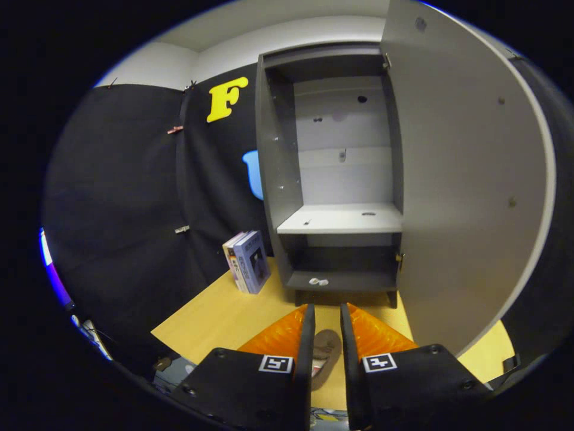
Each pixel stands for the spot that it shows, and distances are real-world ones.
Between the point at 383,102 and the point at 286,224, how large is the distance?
0.615 m

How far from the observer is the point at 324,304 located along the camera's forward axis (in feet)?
1.967

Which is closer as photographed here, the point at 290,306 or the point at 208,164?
the point at 290,306

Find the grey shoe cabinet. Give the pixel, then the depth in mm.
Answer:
[275,167], 535 mm

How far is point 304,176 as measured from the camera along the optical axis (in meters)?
0.753

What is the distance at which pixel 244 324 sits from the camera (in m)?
0.554

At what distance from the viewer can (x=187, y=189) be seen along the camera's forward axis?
105.4cm

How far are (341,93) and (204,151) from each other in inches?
30.52

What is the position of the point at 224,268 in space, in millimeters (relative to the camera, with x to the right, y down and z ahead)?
(-403, 367, 1146)

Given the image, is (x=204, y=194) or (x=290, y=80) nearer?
(x=290, y=80)

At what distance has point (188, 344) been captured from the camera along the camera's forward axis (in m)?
0.451

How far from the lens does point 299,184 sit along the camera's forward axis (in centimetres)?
73.3

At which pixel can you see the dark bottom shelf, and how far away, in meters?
[342,280], 0.546 meters

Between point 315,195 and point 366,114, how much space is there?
417 millimetres

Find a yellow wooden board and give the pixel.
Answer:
[222,318]

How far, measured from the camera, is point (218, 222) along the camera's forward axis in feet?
3.650

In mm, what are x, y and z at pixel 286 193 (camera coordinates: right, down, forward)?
(-2, -80, 612)

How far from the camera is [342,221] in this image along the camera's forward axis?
537 mm

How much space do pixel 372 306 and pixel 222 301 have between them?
1.856 ft

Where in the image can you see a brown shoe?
[323, 354]

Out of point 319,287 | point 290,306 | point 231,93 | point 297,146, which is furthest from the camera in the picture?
point 231,93
